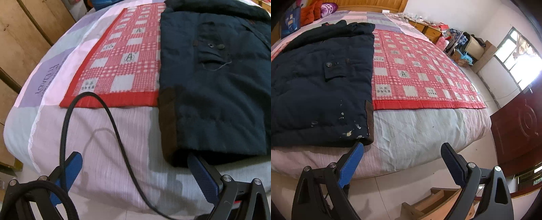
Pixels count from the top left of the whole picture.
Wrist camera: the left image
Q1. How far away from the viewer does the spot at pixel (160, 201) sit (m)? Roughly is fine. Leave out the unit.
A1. 0.09

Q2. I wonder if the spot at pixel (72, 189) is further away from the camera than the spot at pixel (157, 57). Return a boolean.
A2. False

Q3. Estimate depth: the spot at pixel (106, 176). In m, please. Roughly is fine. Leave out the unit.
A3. 0.11

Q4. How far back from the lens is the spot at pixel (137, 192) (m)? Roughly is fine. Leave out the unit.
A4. 0.10

